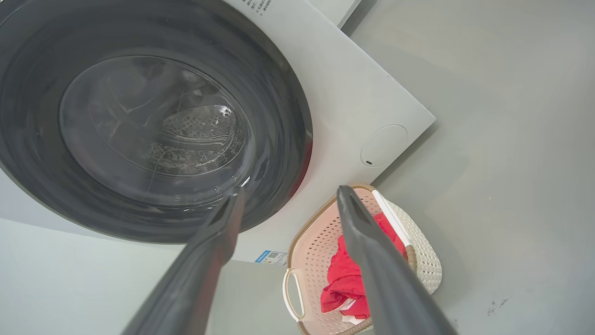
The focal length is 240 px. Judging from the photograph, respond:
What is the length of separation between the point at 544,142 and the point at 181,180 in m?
0.67

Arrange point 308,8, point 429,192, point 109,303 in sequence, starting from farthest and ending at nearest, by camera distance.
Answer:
point 109,303, point 429,192, point 308,8

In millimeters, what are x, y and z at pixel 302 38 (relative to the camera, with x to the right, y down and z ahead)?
(8, -198, 378)

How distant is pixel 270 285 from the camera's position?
816mm

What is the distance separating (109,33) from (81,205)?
31.9 cm

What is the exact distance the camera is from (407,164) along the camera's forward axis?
22.78 inches

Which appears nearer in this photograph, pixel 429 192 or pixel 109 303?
pixel 429 192

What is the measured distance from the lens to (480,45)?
0.55 meters

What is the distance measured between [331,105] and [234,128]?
188 mm

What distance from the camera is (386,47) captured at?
826 mm

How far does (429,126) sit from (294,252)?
45.0 cm

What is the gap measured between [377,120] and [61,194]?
61.1 centimetres

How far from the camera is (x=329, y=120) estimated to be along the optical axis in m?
0.47

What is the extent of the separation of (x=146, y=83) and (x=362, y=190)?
41.5 cm

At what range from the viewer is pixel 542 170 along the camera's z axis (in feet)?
1.18

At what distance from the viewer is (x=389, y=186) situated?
0.59 metres

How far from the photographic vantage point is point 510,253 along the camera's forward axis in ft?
1.14

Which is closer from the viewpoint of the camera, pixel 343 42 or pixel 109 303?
pixel 343 42

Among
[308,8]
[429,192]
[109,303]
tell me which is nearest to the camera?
[308,8]

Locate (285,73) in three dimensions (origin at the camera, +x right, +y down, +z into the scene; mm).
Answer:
(-19, -142, 371)

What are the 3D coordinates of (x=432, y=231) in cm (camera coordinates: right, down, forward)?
(27.3, 12.9, 46.5)

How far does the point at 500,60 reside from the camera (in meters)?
0.49

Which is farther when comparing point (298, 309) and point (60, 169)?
point (298, 309)
